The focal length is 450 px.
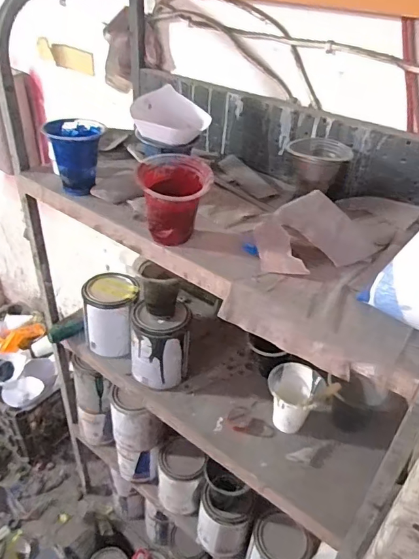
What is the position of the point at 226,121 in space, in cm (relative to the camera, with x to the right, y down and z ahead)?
(2.9, -27.4, 78.1)

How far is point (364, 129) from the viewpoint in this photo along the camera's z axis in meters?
0.637

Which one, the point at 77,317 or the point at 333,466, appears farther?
the point at 77,317

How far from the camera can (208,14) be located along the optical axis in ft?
2.443

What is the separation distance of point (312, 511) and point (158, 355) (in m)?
0.338

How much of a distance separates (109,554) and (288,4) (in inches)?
53.60

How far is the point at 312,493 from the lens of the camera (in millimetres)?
689

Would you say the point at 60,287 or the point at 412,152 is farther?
the point at 60,287

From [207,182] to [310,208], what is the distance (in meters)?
0.126

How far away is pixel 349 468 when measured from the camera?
2.353ft

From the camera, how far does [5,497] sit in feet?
4.697

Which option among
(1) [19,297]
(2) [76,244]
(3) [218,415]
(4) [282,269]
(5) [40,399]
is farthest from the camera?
(1) [19,297]

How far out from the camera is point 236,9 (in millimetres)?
709

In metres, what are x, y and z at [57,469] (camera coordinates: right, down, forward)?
(-0.531, 0.662, 1.573)

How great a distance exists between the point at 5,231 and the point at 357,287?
164.4 centimetres

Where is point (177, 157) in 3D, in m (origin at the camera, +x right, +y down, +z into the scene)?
(-0.041, -0.154, 0.569)

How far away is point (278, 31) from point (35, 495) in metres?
1.465

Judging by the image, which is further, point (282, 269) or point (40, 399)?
point (40, 399)

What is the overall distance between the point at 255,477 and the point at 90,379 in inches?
16.95

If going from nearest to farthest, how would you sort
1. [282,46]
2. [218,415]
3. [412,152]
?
[412,152], [282,46], [218,415]

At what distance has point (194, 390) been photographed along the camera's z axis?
2.732 feet

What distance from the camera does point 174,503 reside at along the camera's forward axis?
95.7 centimetres

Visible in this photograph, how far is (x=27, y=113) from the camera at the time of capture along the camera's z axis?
4.039 ft
